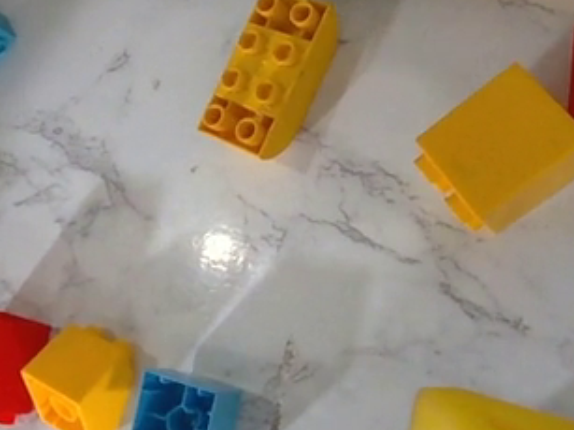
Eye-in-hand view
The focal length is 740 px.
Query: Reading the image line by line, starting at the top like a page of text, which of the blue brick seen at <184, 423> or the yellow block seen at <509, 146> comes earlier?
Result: The yellow block.
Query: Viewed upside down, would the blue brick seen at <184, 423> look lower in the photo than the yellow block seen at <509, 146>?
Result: No.
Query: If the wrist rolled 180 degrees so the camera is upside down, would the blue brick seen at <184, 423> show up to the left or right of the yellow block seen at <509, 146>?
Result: Right.
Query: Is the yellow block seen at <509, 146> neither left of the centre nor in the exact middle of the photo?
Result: Yes.
